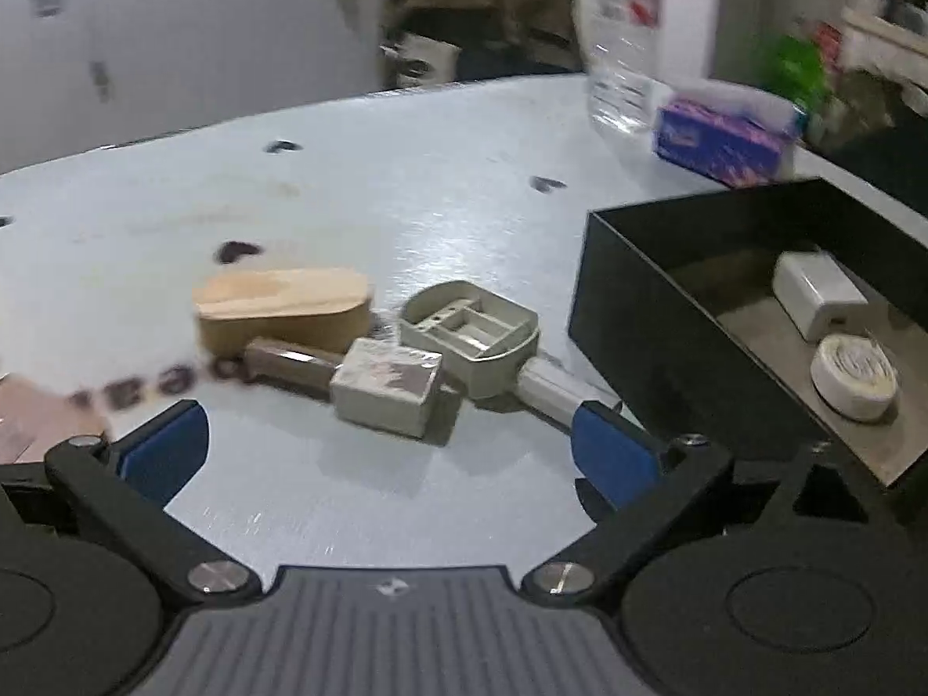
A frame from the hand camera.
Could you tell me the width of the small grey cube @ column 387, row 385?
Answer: It's about 4.2 cm across.
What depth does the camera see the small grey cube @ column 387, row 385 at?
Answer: Roughly 22.9 cm.
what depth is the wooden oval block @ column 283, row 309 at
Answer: Roughly 26.5 cm.
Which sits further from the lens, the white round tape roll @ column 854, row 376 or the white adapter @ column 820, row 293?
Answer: Looks like the white adapter.
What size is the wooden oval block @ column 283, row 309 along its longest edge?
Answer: It comes to about 8.2 cm.
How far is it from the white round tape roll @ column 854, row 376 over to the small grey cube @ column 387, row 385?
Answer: It's about 22.9 cm.
